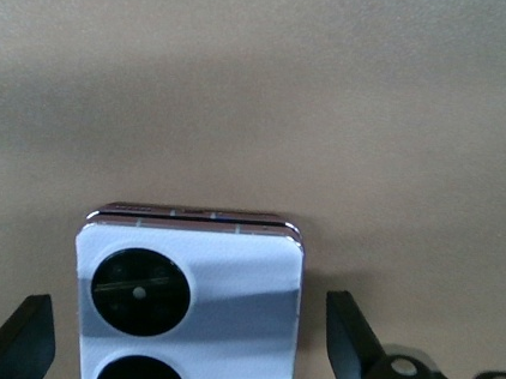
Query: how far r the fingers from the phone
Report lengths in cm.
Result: 2.1
